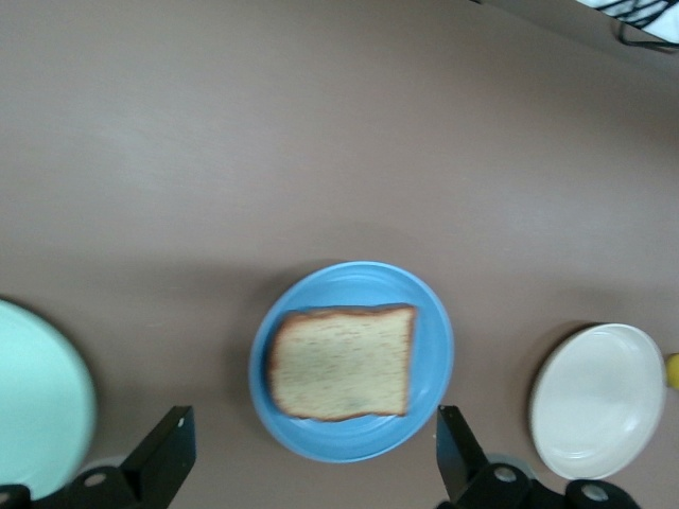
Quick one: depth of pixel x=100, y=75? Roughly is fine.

32cm

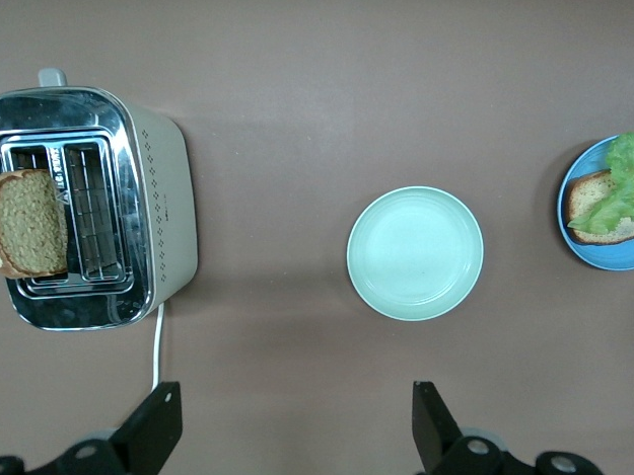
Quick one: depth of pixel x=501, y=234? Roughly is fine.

58cm

